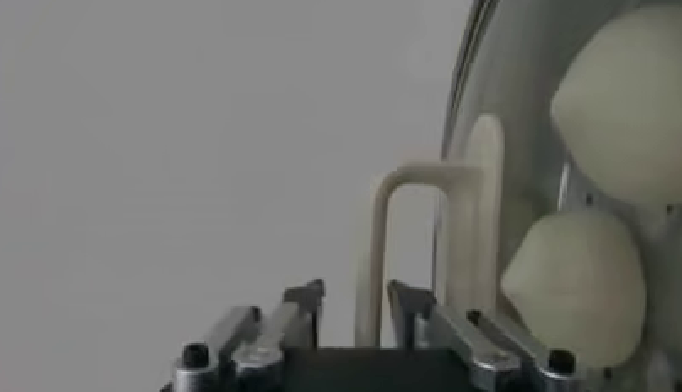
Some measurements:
> As seen in the photo, which lies farther from the camera: the point at (522,266) or the point at (671,17)?
point at (522,266)
> Range to the point at (672,291) (mm)?
223
> What's the distance to the point at (48,348) from the camera position (mm)?
505
